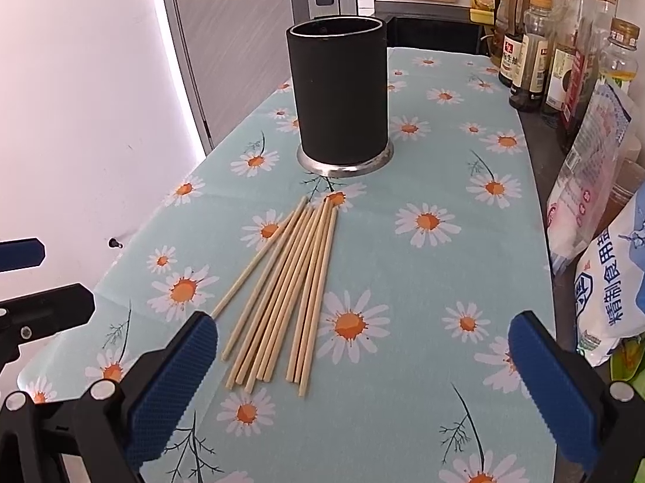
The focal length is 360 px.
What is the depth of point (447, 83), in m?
0.600
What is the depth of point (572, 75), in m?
0.390
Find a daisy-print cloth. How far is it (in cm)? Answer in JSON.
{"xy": [413, 461], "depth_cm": 18.9}
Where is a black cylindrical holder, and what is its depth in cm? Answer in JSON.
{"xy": [338, 54], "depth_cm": 32.0}
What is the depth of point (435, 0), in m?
1.051
